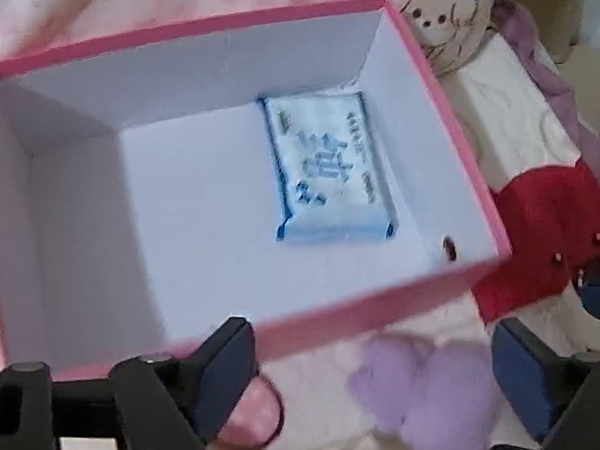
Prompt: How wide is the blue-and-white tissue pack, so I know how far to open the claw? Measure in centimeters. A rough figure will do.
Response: ~8 cm

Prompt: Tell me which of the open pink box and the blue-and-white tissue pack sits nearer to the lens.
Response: the open pink box

